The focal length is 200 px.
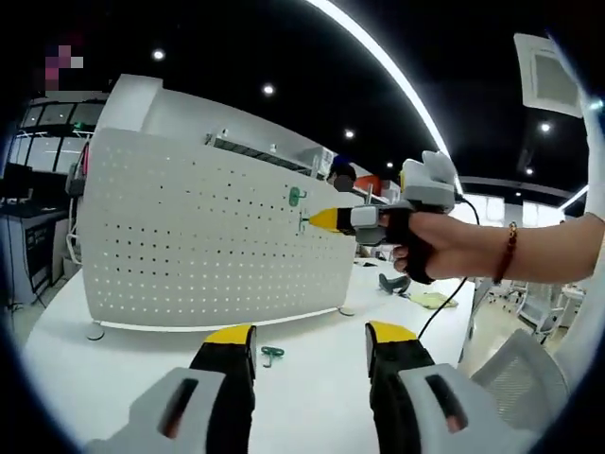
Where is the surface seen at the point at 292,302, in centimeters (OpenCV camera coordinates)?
(-3.9, 18.3, 49.5)

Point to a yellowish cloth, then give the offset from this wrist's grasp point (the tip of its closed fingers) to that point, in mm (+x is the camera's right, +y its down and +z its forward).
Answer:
[430, 300], offset (573, 269, 638)

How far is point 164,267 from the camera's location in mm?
292

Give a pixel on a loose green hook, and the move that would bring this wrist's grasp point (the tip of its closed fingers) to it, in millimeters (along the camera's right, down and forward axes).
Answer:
(272, 355), offset (-64, 186, 202)

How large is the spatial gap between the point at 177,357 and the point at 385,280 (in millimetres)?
868

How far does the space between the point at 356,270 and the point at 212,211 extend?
1167mm

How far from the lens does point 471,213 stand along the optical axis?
3.925 metres

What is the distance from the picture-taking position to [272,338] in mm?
394

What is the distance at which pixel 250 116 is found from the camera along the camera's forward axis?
106.41 inches

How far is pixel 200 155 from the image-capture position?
0.307 meters

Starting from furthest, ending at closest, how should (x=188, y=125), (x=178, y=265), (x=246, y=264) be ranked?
(x=188, y=125)
(x=246, y=264)
(x=178, y=265)

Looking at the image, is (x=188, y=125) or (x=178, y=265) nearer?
(x=178, y=265)

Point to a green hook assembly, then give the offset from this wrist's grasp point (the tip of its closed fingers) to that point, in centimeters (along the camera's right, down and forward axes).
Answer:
(294, 197), offset (-2.8, -12.9, 32.9)

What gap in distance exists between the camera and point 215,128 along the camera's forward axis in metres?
2.366

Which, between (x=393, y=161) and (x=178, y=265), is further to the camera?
(x=393, y=161)

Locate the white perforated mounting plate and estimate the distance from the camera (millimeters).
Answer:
[189, 246], 321 millimeters

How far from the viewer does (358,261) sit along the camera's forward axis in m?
1.726

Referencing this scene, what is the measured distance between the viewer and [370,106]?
8.479 ft

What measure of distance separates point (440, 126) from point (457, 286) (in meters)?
2.769

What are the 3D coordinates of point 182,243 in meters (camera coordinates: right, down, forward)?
(-0.226, 0.022, 0.312)

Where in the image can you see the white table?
(113, 369)

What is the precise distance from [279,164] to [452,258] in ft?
9.722
